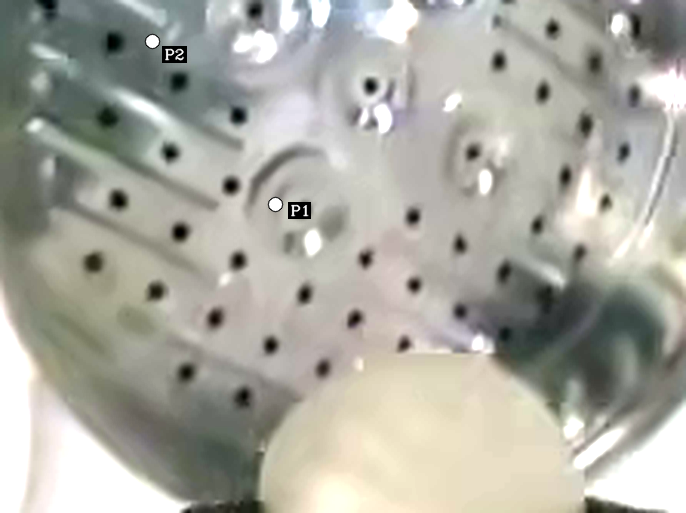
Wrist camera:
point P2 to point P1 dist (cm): 7.1
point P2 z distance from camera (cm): 34.2
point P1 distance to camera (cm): 37.1
